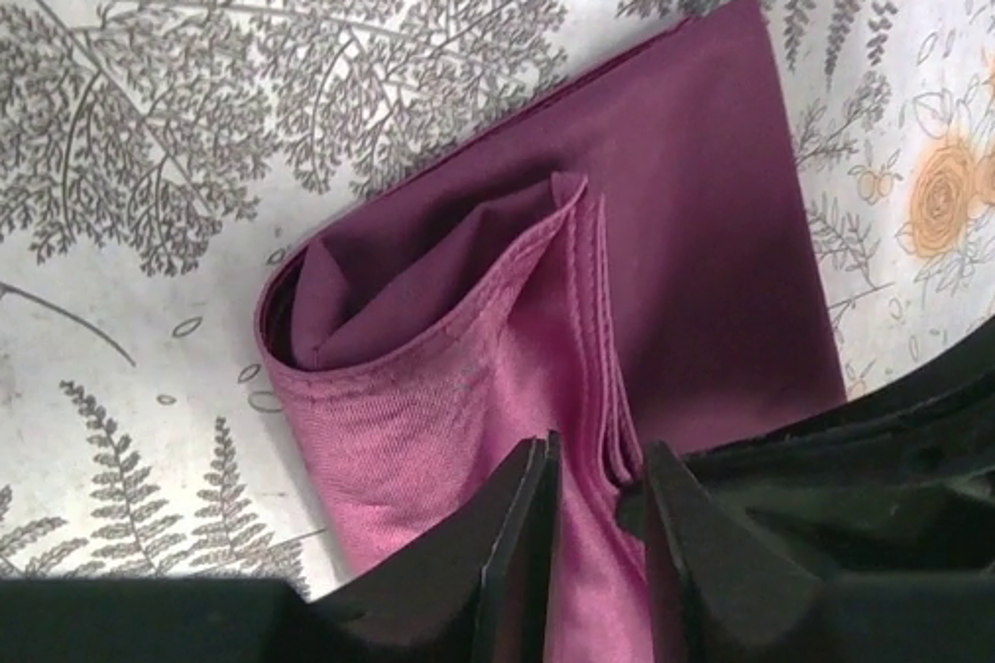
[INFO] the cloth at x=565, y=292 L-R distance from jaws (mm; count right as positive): -8
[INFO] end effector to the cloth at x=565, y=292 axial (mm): 55
